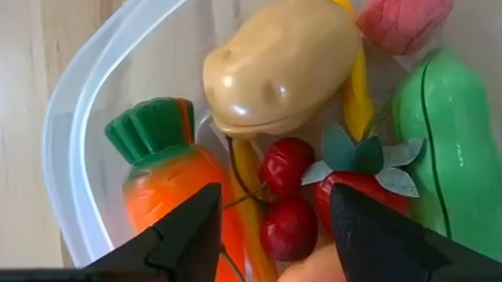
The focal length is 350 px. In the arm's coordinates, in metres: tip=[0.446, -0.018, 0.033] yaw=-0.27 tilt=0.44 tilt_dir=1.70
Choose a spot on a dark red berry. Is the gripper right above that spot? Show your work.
Dark red berry: pixel (289, 221)
Going straight down, the gripper lands at: (288, 194)
Error right in the image ≈ 0.002 m
Error up in the image ≈ -0.010 m
Image right, in the arm's axes = (cos(yaw), sin(yaw)) = (cos(-0.27), sin(-0.27)) = (0.964, -0.267)
Image up, in the arm's axes = (-sin(yaw), cos(yaw)) = (0.267, 0.964)
Move = error right * image right + error up * image up = 0.002 * (0.964, -0.267) + (-0.010) * (0.267, 0.964) = (-0.001, -0.010) m
Target = tip + move = (0.446, -0.018) + (-0.001, -0.010) = (0.445, -0.028) m
Length of the move = sqrt((-0.001)^2 + (-0.010)^2) = 0.010 m
Lined up (within 0.02 m)? 0.010 < 0.02, so yes
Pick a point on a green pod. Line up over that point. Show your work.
Green pod: pixel (442, 114)
Going straight down, the gripper lands at: (288, 194)
Error right in the image ≈ 0.052 m
Error up in the image ≈ 0.028 m
Image right, in the arm's axes = (cos(yaw), sin(yaw)) = (cos(-0.27), sin(-0.27)) = (0.964, -0.267)
Image up, in the arm's axes = (-sin(yaw), cos(yaw)) = (0.267, 0.964)
Move = error right * image right + error up * image up = 0.052 * (0.964, -0.267) + 0.028 * (0.267, 0.964) = (0.058, 0.013) m
Target = tip + move = (0.446, -0.018) + (0.058, 0.013) = (0.504, -0.005) m
Length of the move = sqrt(0.058^2 + 0.013^2) = 0.059 m
Lined up already (within 0.02 m)? 0.059 >= 0.02, so no
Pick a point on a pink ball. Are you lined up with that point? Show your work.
Pink ball: pixel (409, 5)
Going straight down, the gripper lands at: (288, 194)
Error right in the image ≈ 0.044 m
Error up in the image ≈ 0.067 m
Image right, in the arm's axes = (cos(yaw), sin(yaw)) = (cos(-0.27), sin(-0.27)) = (0.964, -0.267)
Image up, in the arm's axes = (-sin(yaw), cos(yaw)) = (0.267, 0.964)
Move = error right * image right + error up * image up = 0.044 * (0.964, -0.267) + 0.067 * (0.267, 0.964) = (0.060, 0.053) m
Target = tip + move = (0.446, -0.018) + (0.060, 0.053) = (0.506, 0.035) m
Length of the move = sqrt(0.060^2 + 0.053^2) = 0.080 m
Lined up (within 0.02 m)? 0.080 >= 0.02, so no
